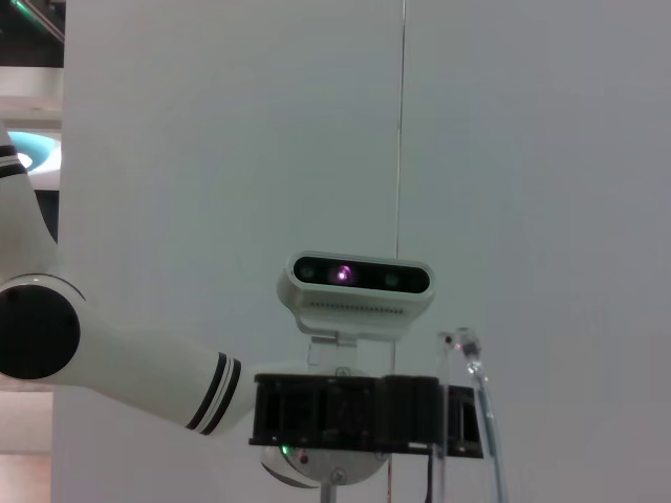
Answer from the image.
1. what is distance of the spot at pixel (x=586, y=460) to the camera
29.1 inches
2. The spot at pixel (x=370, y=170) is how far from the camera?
28.5 inches
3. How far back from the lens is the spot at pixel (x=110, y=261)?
28.0 inches
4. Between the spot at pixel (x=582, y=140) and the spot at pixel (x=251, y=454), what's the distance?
20.6 inches
